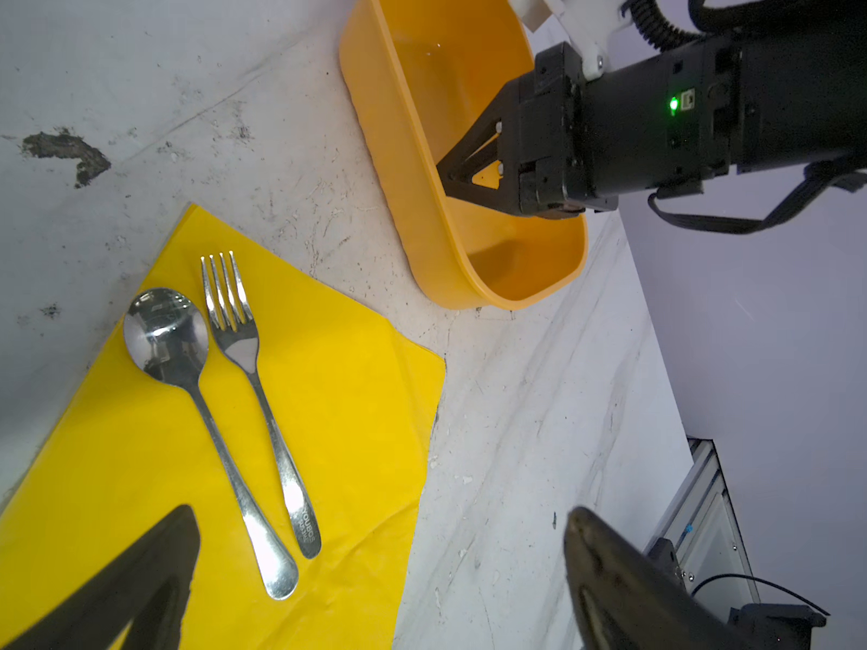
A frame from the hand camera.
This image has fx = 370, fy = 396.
Q: How far away from the fingertips is the orange tub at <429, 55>?
A: 370 mm.
Q: Going 200 mm along the direction the fingers point: short of the silver spoon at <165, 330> still?
A: No.
Q: What distance lies between the dark stain at <43, 145> and the tips of the gripper?
A: 221 mm.
Q: Which way must you shift to be aligned with the silver spoon: left or right?
A: Left.
